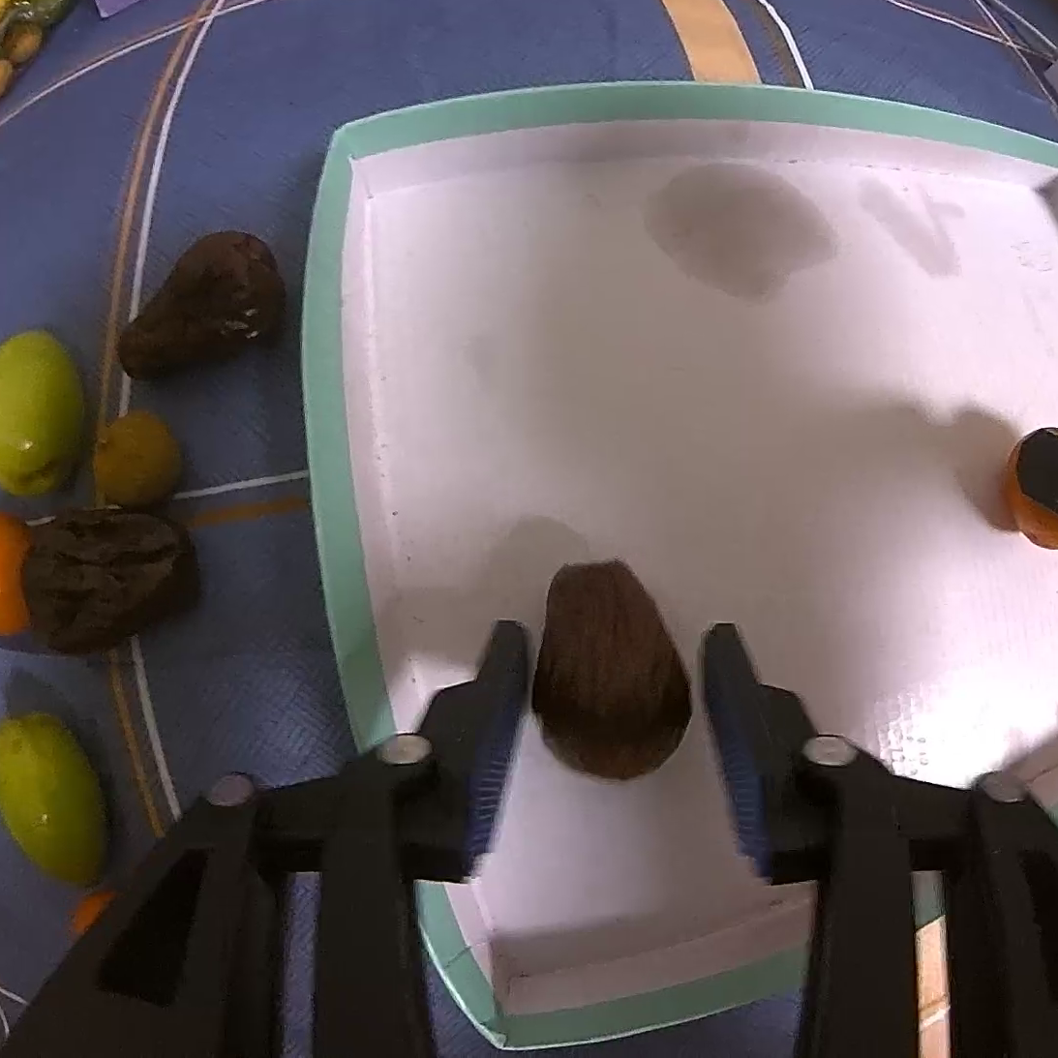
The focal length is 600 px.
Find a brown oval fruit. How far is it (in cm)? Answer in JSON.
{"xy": [610, 691], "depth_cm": 10.0}
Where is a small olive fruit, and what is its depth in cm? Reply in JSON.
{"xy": [136, 459], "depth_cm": 11.2}
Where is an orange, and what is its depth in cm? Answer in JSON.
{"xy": [1041, 527], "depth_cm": 13.1}
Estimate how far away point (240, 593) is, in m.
0.126
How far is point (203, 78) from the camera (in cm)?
14.9
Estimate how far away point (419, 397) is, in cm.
13.9
